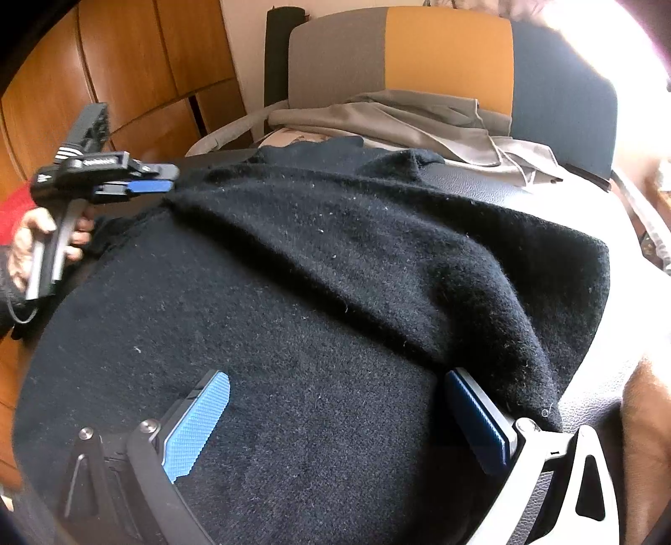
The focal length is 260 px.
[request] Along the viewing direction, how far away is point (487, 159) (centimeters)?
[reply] That's 41.4 cm.
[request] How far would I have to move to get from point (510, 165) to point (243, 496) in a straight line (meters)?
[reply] Looks like 0.589 m.
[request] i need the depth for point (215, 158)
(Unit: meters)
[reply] Estimated at 0.382 m.
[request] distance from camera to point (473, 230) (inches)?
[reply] Around 5.6 in.
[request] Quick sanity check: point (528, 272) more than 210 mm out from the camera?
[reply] No
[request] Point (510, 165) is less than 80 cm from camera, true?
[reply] Yes
